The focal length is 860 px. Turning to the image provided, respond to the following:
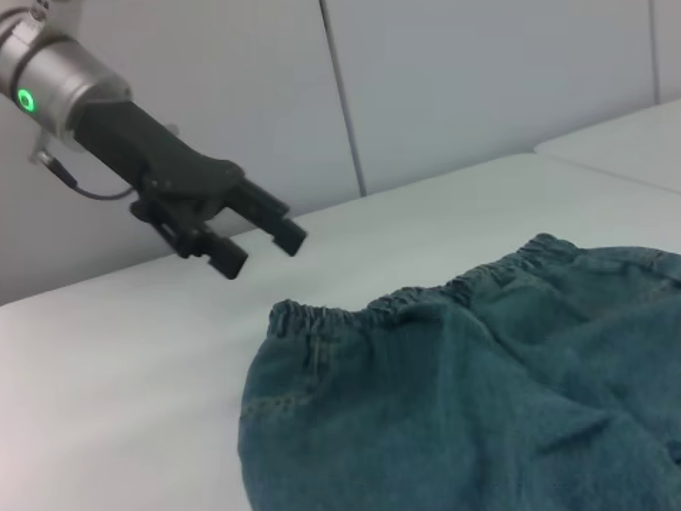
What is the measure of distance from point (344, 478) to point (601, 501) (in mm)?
130

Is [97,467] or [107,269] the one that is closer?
[97,467]

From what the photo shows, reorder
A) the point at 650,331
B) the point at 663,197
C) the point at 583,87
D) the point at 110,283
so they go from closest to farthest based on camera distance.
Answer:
the point at 650,331 < the point at 663,197 < the point at 110,283 < the point at 583,87

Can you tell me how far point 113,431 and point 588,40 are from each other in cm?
70.1

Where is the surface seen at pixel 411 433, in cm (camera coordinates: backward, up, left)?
(-44.9, -9.3, -3.7)

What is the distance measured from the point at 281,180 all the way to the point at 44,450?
439 mm

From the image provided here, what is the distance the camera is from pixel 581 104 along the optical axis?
100.7 centimetres

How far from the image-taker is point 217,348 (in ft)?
2.118

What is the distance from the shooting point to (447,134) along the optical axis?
0.968 metres

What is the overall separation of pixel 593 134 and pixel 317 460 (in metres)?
0.664

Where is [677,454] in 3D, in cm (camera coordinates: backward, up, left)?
(-35.8, -8.4, -14.2)

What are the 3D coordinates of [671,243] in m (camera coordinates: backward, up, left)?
(-0.644, 0.009, -0.251)

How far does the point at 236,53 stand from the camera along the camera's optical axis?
0.877m

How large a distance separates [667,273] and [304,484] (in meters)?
0.279

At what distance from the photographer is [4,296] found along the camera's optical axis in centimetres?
88.8

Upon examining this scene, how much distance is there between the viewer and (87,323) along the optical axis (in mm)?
758

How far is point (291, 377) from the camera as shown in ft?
1.718

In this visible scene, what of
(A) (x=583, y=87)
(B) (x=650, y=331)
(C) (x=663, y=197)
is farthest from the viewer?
(A) (x=583, y=87)

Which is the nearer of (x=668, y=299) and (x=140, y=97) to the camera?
(x=668, y=299)

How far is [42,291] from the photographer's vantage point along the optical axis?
2.939 feet

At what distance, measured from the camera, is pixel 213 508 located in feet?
1.489

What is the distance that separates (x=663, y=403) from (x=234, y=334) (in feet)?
1.101

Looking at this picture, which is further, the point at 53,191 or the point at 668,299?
the point at 53,191
